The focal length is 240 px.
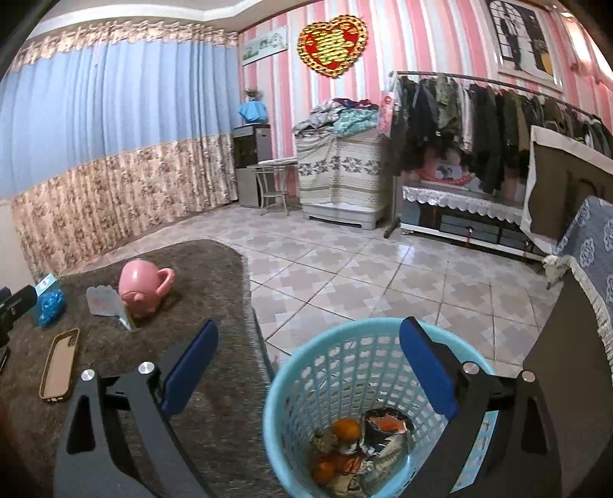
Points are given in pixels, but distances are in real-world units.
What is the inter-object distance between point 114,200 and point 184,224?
0.894m

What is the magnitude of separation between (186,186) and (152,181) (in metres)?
0.440

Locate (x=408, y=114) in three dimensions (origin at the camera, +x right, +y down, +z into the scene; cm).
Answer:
(70.1, -95.7, 134.6)

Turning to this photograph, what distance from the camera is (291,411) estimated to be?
0.215 m

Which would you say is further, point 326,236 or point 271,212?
point 271,212

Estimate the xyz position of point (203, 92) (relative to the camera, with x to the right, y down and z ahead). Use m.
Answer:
(-1.279, -1.933, 2.193)

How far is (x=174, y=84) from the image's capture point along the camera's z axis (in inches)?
73.69

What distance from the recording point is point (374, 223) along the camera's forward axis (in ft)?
6.483

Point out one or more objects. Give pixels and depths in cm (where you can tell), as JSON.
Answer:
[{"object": "dark cabinet", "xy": [567, 382]}, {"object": "crumpled wrapper", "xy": [387, 421], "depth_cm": 29.5}, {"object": "light blue basket", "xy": [295, 382], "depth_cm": 22.5}]

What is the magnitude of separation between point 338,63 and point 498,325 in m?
2.596

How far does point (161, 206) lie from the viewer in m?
2.290

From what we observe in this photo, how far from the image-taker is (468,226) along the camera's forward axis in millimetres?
1520

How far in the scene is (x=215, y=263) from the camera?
0.438 metres

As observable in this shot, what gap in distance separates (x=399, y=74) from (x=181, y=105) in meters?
2.301

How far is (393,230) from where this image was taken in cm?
194.7

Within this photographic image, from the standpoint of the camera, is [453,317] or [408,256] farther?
[408,256]

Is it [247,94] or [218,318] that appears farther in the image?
[247,94]

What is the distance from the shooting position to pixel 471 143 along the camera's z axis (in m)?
1.183
